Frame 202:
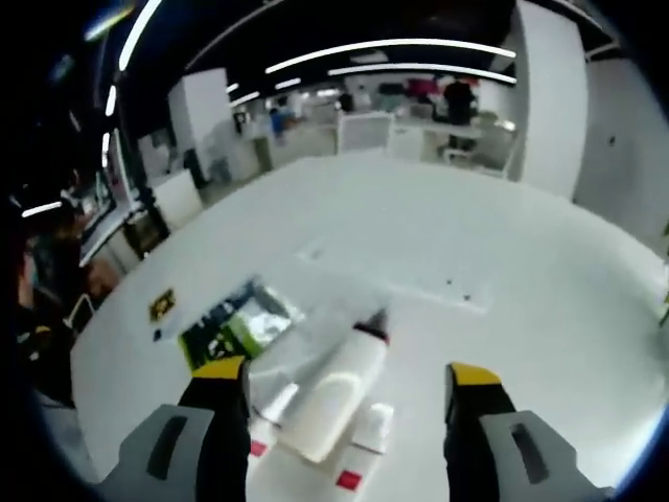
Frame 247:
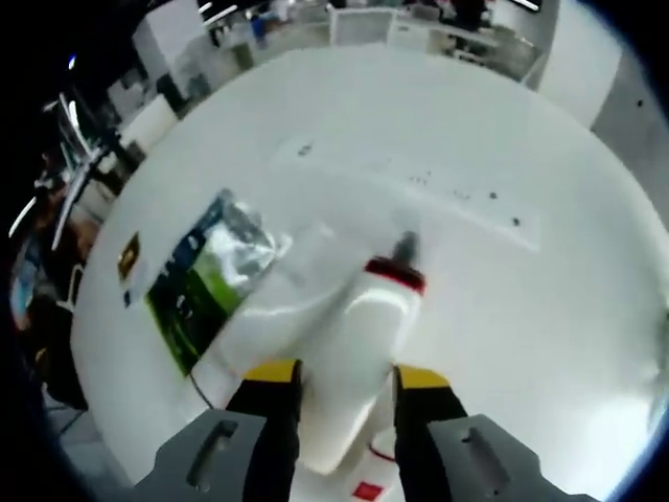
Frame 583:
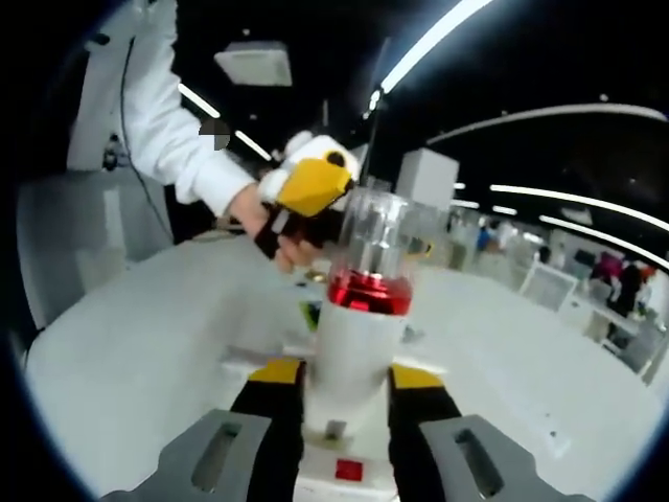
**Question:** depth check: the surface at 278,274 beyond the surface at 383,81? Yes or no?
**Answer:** no

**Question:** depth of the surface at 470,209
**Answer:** The surface at 470,209 sits about 455.6 cm away.

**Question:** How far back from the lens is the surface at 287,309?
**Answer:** Maybe 30.2 cm.

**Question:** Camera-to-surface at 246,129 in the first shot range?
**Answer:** The surface at 246,129 in the first shot sits about 268.6 cm away.

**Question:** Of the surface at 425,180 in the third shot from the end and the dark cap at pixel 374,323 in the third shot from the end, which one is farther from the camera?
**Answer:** The surface at 425,180 in the third shot from the end sits farther back.

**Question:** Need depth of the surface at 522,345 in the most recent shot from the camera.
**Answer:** 30.2 cm.

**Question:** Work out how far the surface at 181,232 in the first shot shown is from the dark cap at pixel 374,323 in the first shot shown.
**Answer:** Roughly 60.6 cm.

